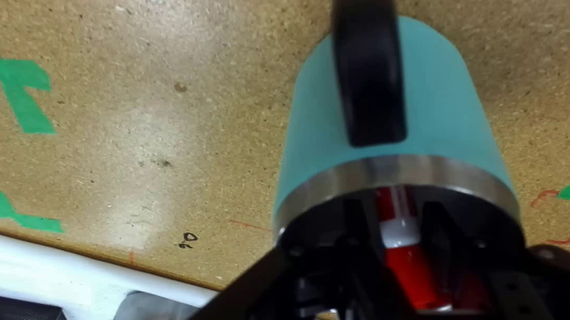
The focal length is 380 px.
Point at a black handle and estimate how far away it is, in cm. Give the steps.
Position in the image: (366, 40)
Edges: (336, 69), (401, 63)
Size in pixels = √((401 - 336)² + (69 - 63)²) = 65 px
Physical size ≈ 1.8 cm
Distance = focal length × physical size / size in pixels = 380 × 1.8 / 65 = 10.5 cm
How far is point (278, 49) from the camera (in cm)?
20.0
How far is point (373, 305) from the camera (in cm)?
8.9
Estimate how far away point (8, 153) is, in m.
0.280
